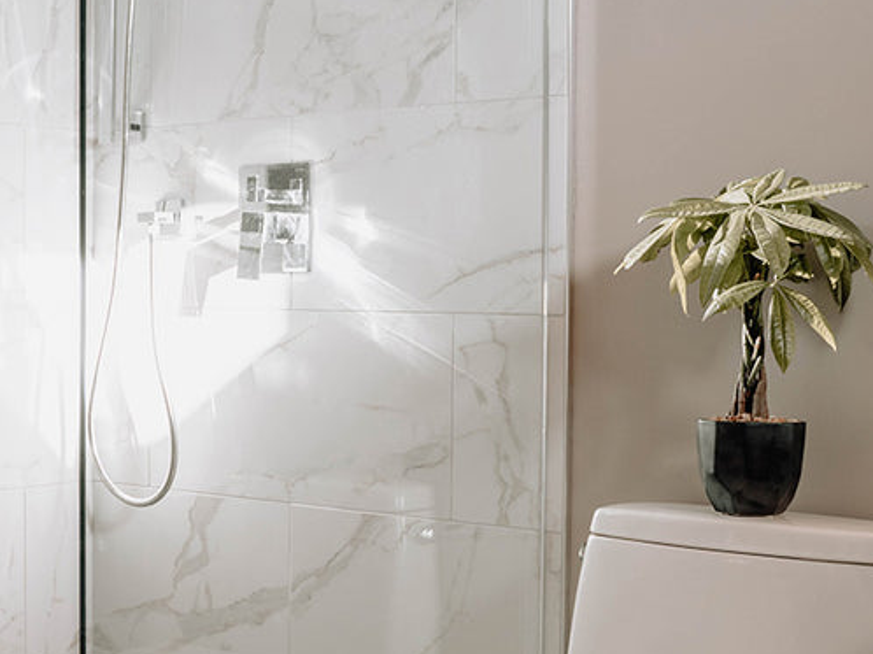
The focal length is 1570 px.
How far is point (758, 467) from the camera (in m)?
2.15
